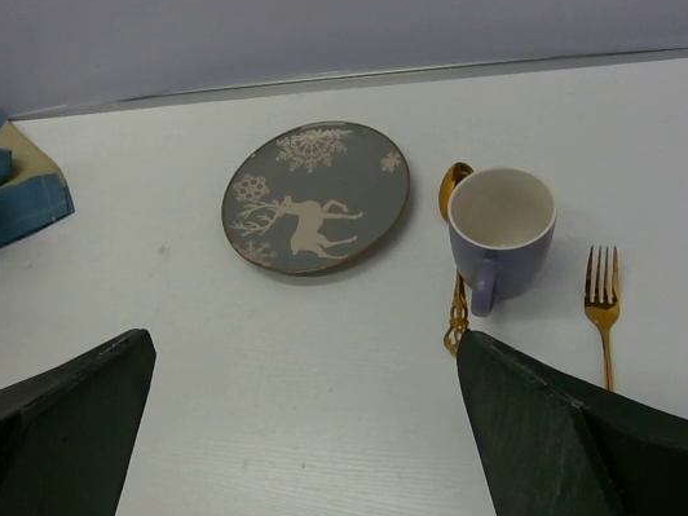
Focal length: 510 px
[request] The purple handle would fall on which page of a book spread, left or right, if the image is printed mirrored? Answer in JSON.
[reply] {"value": "left"}
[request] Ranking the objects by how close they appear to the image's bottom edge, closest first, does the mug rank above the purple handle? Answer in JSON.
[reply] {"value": "no"}
